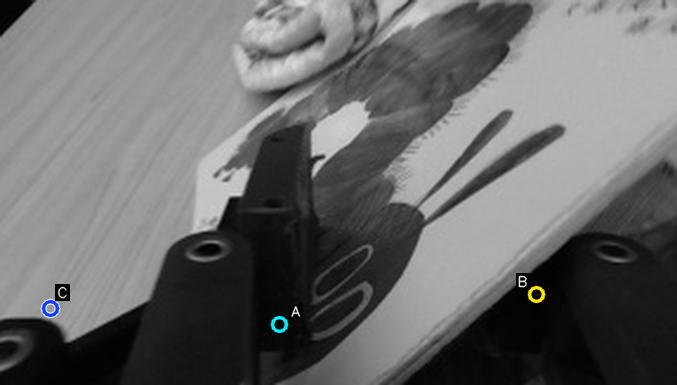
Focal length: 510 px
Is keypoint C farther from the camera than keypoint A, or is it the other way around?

keypoint C

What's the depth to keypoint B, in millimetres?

around 85mm

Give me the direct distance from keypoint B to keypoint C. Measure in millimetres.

around 217mm

